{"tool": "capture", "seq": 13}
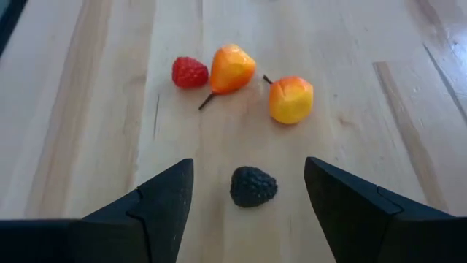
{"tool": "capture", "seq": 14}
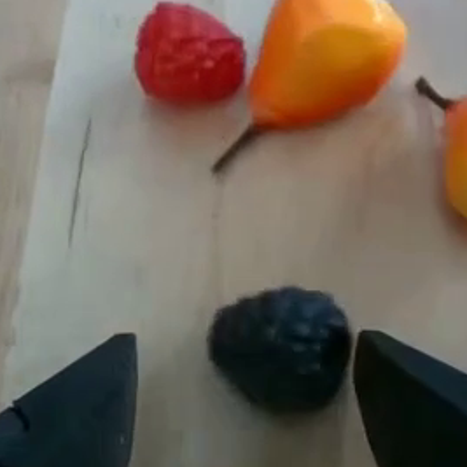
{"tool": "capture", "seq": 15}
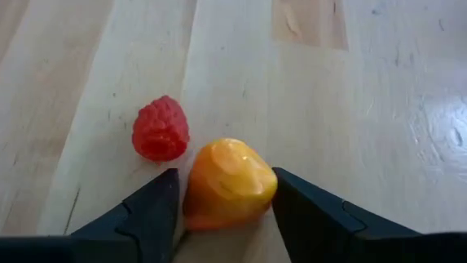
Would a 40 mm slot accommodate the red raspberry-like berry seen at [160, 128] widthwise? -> Yep.
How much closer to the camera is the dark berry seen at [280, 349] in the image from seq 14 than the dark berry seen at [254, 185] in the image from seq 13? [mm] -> 30
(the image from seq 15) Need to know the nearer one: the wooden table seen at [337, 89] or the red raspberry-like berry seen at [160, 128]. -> red raspberry-like berry
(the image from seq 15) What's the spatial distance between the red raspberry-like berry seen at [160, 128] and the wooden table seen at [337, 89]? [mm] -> 94
